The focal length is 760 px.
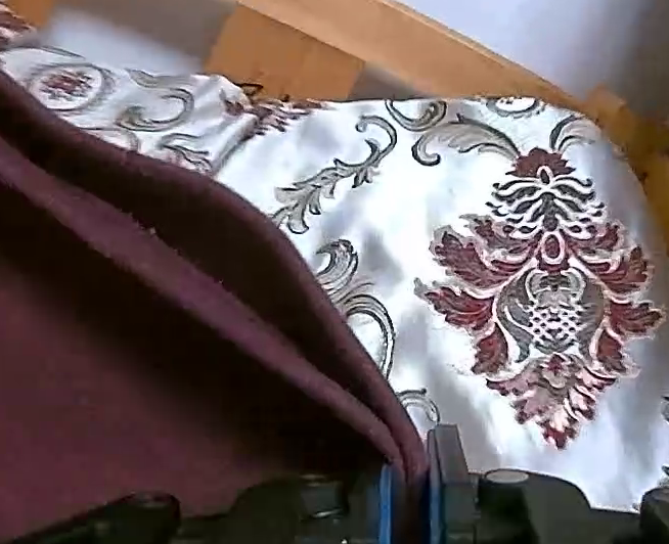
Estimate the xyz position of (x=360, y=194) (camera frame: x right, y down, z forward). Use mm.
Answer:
(16, -49, 481)

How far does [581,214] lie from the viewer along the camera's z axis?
0.477 metres

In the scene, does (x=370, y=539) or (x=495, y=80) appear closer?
(x=370, y=539)

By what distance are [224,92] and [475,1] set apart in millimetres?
255

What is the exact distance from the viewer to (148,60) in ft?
2.061

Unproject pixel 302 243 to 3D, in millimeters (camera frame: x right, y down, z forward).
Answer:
(-19, -17, 451)

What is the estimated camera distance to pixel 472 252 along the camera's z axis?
445 millimetres

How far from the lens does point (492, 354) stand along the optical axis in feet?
1.381

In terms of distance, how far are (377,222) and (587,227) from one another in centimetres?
13.8

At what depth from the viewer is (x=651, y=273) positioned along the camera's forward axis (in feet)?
1.565

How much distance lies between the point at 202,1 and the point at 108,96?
0.430 ft

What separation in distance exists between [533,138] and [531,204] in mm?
62

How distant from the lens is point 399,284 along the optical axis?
42.1 cm

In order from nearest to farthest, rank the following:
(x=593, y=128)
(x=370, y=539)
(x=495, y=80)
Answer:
1. (x=370, y=539)
2. (x=593, y=128)
3. (x=495, y=80)

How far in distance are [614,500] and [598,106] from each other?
39.1 cm

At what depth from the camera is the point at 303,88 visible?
62.0 cm

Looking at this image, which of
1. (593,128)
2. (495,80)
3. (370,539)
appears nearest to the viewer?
(370,539)

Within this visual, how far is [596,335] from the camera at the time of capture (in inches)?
17.39

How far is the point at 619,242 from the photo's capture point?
475 millimetres

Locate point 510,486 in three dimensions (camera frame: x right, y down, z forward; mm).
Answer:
(23, 29, 96)

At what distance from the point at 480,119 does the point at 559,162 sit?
67mm
